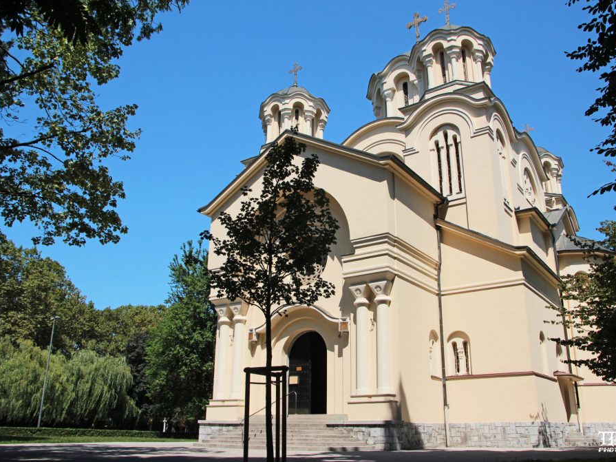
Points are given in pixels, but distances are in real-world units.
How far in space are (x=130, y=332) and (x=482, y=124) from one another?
39399mm

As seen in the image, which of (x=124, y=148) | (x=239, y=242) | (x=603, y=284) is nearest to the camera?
(x=239, y=242)

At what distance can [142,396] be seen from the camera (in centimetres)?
3585

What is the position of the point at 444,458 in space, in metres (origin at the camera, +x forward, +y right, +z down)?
(12.10, 3.17, 5.25)

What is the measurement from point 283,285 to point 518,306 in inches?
435

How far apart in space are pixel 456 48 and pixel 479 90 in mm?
2874

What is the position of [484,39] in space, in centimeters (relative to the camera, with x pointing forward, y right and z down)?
(2490, 843, -911)

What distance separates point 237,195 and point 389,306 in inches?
321

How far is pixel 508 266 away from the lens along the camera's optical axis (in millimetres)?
18421

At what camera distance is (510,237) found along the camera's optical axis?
21.7 m

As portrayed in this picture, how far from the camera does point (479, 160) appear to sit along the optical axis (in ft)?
71.4

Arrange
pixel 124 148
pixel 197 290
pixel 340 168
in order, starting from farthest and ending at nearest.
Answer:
pixel 197 290 > pixel 340 168 > pixel 124 148

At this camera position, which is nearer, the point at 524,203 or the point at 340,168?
the point at 340,168

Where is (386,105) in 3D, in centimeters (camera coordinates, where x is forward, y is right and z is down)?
(2791, 417, -669)

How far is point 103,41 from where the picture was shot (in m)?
13.4

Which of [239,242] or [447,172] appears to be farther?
[447,172]

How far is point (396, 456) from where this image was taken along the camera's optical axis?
12556mm

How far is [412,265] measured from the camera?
17830mm

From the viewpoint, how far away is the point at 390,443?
14746mm

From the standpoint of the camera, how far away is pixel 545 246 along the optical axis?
24.9 metres

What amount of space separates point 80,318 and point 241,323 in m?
31.4

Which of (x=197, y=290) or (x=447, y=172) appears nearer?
(x=447, y=172)

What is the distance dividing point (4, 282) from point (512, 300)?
112 ft
